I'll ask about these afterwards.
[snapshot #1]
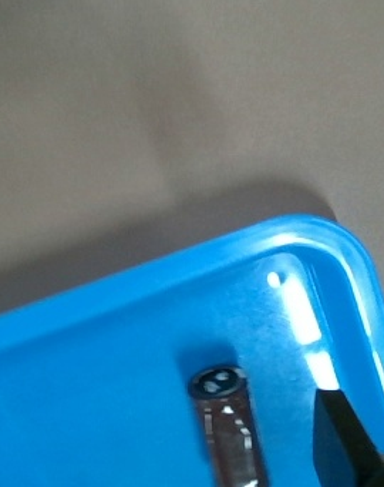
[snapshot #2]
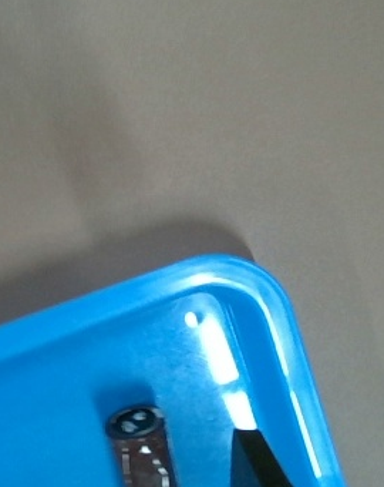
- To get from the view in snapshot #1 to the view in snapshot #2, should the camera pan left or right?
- right
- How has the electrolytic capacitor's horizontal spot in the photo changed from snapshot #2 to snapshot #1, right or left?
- right
